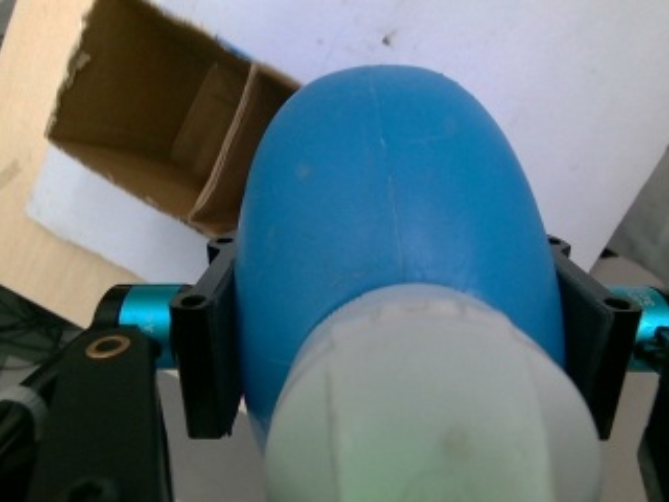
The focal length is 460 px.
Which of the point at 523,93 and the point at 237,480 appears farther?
the point at 237,480

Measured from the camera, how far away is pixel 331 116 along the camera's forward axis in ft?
0.295

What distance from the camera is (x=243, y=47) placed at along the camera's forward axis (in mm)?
402

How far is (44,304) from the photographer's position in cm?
48.3

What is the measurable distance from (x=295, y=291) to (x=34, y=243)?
0.495 metres

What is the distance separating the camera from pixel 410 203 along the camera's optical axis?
0.080 metres

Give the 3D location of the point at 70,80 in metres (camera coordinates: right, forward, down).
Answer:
(-0.151, 0.260, -0.097)

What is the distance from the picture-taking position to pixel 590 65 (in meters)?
0.378

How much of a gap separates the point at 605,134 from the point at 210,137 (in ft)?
1.148

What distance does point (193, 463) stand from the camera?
3.189 feet

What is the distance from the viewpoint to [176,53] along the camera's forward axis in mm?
351

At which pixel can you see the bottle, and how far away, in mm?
(391, 197), 81 mm

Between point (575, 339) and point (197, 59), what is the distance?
385mm

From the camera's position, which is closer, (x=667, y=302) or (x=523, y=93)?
(x=667, y=302)

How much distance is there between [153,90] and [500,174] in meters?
0.329

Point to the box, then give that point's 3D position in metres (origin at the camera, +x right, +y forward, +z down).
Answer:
(141, 126), at (-0.151, 0.357, -0.098)

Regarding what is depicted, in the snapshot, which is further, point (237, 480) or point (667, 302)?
point (237, 480)

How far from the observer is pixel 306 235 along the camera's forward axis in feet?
0.269

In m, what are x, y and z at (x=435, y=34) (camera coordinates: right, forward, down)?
(0.087, 0.386, -0.186)
